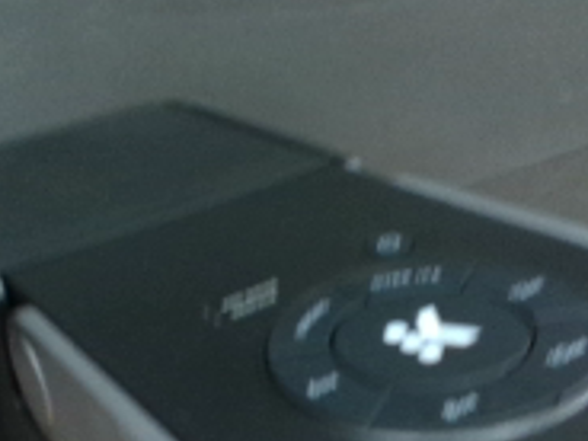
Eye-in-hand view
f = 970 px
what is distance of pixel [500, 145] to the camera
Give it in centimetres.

about 61.2 cm

